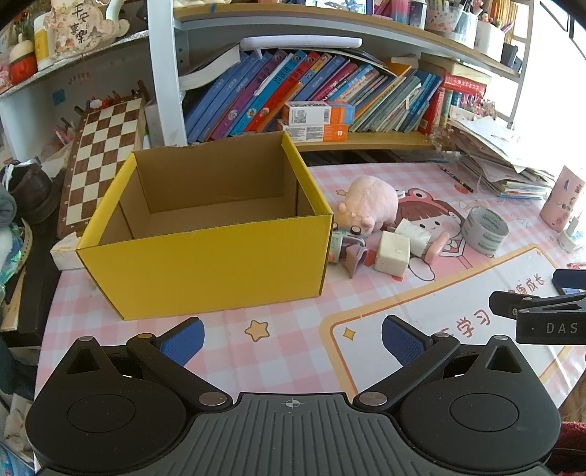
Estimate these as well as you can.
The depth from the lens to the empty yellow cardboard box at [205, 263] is 23.7 cm.
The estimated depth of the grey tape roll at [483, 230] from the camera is 35.7 cm.
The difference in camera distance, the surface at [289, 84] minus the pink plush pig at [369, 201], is 14.1 cm.
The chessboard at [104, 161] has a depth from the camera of 36.0 cm.
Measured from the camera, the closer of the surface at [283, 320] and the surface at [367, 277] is the surface at [283, 320].
